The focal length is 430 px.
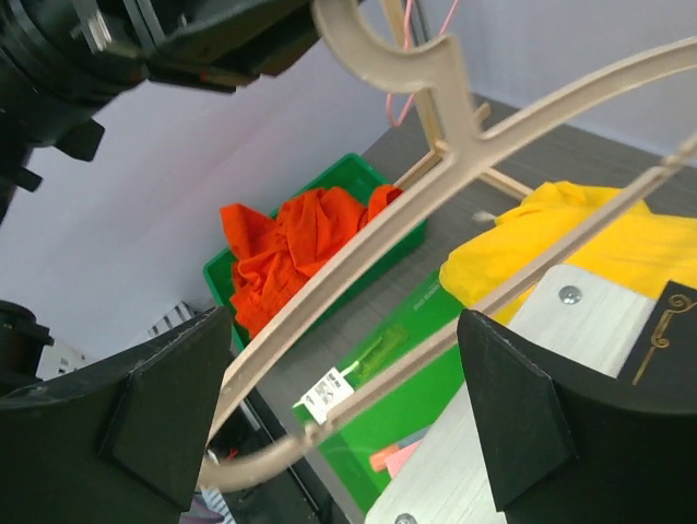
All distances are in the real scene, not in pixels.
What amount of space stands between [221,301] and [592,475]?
741 mm

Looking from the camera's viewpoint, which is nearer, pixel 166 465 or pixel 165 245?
pixel 166 465

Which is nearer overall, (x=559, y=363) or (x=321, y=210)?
(x=559, y=363)

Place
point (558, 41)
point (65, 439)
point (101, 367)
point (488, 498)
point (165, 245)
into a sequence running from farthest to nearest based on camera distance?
point (165, 245) > point (558, 41) > point (488, 498) > point (101, 367) > point (65, 439)

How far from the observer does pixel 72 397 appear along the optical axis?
65 millimetres

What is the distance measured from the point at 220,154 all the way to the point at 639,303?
69.1cm

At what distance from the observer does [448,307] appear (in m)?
0.641

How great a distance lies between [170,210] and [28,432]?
2.516 feet

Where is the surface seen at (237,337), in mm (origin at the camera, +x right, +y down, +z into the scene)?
(-182, 124, 703)

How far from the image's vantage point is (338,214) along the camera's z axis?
73.7cm

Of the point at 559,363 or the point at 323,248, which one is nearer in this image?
the point at 559,363

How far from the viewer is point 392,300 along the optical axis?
0.698 m

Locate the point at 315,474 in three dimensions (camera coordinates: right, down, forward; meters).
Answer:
(-0.047, 0.301, 0.604)

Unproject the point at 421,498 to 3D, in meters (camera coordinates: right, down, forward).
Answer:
(0.039, 0.125, 0.226)

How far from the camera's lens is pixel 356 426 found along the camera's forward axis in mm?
607

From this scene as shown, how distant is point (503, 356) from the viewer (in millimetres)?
102

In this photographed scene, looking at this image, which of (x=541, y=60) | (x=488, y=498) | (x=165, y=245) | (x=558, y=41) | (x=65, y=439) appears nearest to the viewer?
(x=65, y=439)

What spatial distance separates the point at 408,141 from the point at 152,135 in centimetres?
48.1

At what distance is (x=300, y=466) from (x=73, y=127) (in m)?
0.548

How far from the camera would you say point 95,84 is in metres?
0.189

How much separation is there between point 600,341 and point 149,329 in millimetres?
845

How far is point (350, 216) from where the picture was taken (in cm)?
73.2

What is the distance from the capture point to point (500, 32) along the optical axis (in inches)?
28.70
